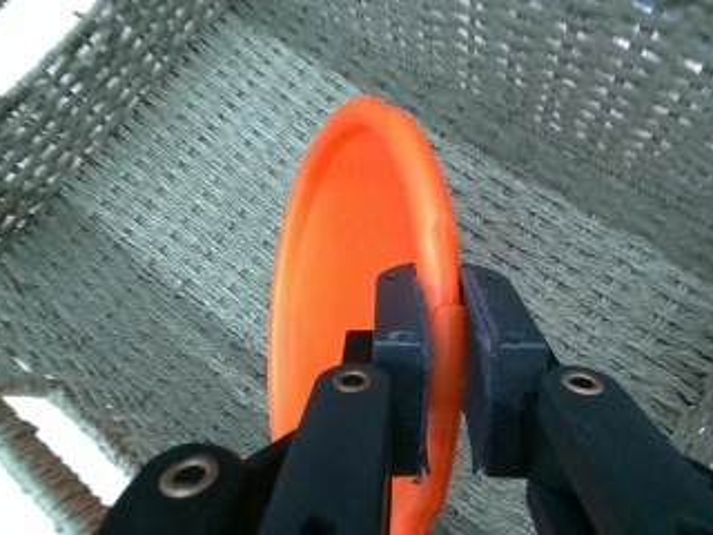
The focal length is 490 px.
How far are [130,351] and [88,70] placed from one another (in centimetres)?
16.8

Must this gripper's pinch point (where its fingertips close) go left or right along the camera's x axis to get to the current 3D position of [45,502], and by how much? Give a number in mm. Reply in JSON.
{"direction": "left", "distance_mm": 110}

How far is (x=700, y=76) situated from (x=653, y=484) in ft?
0.634

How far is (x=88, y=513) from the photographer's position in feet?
0.508

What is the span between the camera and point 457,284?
0.095 meters

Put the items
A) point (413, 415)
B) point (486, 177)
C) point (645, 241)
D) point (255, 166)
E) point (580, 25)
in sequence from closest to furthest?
point (413, 415) < point (580, 25) < point (645, 241) < point (486, 177) < point (255, 166)

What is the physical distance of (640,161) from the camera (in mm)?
239

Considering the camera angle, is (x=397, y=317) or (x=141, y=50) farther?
(x=141, y=50)

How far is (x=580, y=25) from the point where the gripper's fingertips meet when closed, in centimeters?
15.8

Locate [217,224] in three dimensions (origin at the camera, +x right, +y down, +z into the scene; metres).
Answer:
(-0.084, -0.027, 0.302)

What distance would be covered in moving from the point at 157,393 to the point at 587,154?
27.6cm

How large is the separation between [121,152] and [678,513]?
0.356 metres

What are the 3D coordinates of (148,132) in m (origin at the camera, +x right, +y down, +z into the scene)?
(-0.139, -0.090, 0.333)

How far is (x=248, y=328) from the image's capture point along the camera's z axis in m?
0.279

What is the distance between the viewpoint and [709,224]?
0.786 feet

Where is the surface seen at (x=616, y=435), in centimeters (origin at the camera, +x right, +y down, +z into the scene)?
(3.1, 2.0, 5.6)

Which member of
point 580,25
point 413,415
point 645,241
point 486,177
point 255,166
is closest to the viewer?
point 413,415

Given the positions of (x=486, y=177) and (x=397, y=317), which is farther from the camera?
(x=486, y=177)

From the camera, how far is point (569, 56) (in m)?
0.214

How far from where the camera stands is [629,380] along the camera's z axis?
22.9 cm

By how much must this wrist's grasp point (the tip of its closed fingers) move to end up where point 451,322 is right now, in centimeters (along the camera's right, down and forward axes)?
(0.1, 0.4, -2.4)

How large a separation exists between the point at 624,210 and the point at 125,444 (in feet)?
0.877

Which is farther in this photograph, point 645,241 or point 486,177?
point 486,177

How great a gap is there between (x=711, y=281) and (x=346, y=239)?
0.621 ft

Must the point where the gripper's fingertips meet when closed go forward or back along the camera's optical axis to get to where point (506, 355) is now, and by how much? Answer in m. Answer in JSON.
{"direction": "back", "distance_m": 0.040}

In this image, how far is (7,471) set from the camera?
15.8 centimetres

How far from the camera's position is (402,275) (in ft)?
0.343
